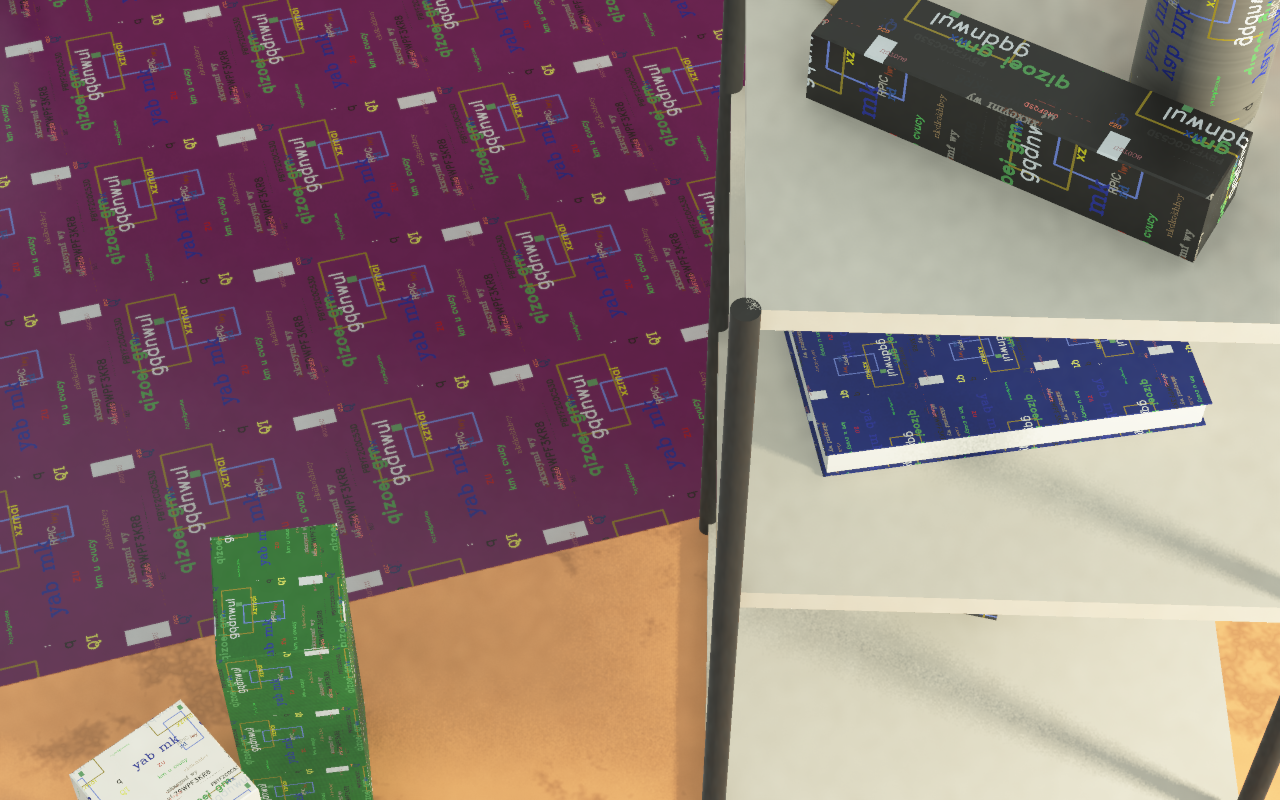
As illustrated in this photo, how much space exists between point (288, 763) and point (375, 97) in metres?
1.486

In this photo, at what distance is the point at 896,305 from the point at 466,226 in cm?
175.0

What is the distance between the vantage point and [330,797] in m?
1.439

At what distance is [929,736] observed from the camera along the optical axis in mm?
1272

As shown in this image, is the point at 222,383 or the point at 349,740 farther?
the point at 222,383

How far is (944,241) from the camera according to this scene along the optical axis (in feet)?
3.161

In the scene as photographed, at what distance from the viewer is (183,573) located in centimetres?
238.6

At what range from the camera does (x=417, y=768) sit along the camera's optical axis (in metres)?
1.491

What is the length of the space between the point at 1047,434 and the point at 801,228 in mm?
228

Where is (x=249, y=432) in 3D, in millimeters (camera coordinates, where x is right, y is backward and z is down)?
(-391, -2491, 33)

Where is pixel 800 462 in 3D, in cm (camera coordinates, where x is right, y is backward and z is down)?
(7.3, -113.8, 2.9)

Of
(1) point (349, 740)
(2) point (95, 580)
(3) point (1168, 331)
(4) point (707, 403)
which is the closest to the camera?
(3) point (1168, 331)

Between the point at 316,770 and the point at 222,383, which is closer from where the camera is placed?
the point at 316,770

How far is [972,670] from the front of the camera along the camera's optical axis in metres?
1.297

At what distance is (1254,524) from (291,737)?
554mm

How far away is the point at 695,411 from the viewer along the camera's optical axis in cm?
251.2

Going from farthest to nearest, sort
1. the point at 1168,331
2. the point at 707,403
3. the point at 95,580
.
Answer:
the point at 95,580 > the point at 707,403 > the point at 1168,331

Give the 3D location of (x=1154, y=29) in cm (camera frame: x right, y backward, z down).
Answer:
(20.0, -96.8, -14.4)

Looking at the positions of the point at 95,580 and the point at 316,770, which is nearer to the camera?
the point at 316,770

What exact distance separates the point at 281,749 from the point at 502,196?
4.487 feet

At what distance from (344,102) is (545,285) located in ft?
1.158

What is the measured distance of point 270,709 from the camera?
1354 mm

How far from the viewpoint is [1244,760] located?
4.919 feet
